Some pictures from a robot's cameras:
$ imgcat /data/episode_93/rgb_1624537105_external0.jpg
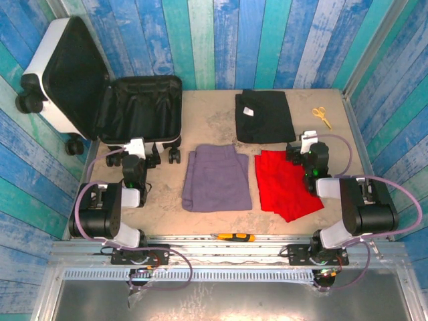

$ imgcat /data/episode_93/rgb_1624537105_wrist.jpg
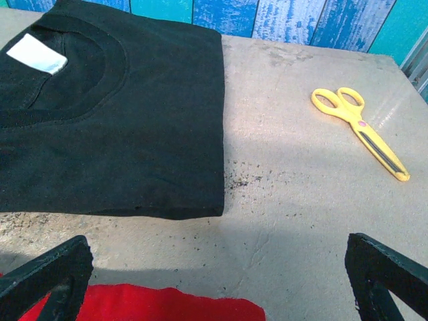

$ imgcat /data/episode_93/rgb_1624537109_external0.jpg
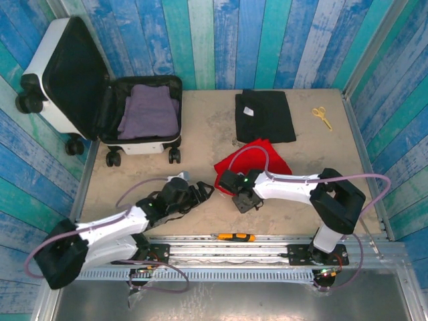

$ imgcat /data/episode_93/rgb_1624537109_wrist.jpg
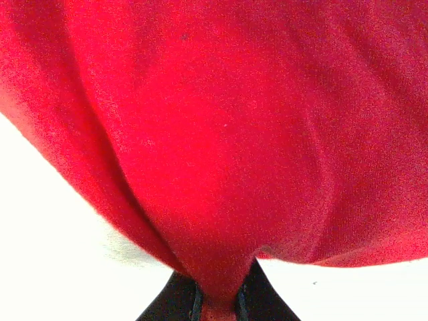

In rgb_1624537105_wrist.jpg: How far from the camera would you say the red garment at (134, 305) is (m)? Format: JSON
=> {"value_m": 0.132}
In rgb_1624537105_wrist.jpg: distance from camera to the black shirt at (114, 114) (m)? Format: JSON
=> {"value_m": 0.229}
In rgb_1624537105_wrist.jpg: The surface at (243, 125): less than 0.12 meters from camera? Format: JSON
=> {"value": false}
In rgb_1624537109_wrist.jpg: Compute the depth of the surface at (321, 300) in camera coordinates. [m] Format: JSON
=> {"value_m": 0.123}
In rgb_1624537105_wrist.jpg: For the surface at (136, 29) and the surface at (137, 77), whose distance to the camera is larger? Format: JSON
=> {"value": "surface at (136, 29)"}
